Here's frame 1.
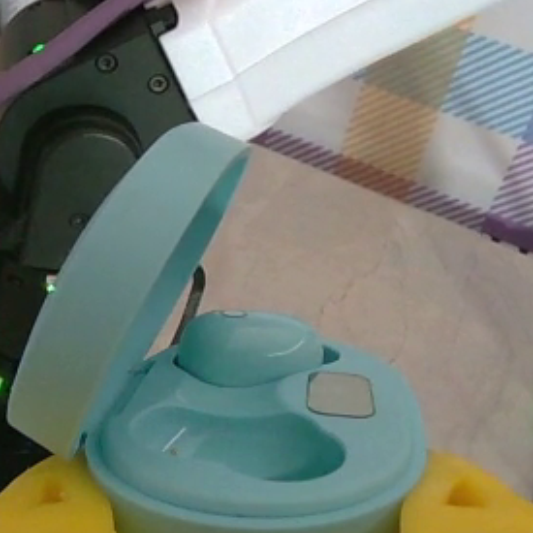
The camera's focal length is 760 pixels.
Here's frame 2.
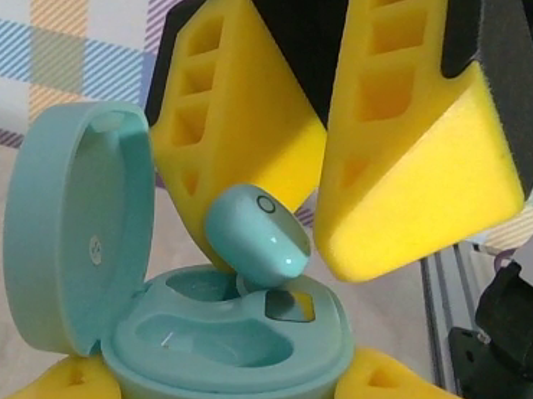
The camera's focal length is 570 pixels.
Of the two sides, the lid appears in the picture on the left.
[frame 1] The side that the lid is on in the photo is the left.
